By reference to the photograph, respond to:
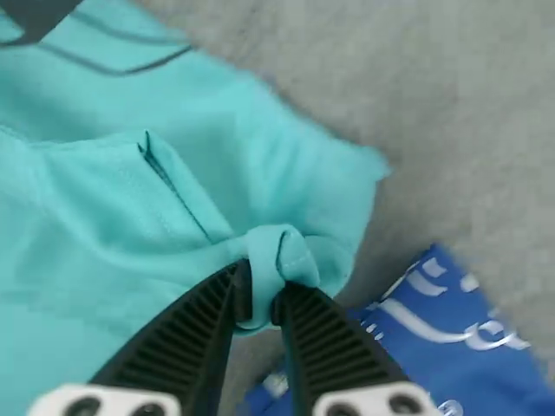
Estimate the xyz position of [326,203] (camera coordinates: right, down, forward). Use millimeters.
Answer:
(21, -3, 205)

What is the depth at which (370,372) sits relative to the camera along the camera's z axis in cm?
8.3

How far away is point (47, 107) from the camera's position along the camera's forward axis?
0.617ft

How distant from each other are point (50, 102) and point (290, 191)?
0.407ft

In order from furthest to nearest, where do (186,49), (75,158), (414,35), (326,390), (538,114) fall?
(538,114) → (414,35) → (186,49) → (75,158) → (326,390)

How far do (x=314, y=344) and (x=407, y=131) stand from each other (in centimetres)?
19.6

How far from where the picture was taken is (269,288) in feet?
0.403

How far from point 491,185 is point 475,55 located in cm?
9.2

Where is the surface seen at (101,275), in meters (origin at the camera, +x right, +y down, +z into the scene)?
(-0.092, 0.033, 0.194)

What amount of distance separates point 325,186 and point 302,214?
2.0 cm

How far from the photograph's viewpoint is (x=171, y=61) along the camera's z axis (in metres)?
0.199

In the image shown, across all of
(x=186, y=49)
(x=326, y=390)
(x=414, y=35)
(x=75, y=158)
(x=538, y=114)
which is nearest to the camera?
(x=326, y=390)

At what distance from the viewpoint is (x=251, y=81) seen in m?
0.211

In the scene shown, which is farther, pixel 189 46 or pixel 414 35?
pixel 414 35

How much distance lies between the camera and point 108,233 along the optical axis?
0.604ft

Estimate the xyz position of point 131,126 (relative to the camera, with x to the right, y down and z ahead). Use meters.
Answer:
(-0.077, -0.041, 0.196)

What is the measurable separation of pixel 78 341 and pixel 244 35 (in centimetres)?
18.2

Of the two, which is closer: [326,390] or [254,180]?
[326,390]

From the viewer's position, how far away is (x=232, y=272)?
126 mm

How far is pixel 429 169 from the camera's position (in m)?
0.263

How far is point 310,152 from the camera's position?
0.680 ft

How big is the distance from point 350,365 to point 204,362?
0.032m

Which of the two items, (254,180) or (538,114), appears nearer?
(254,180)
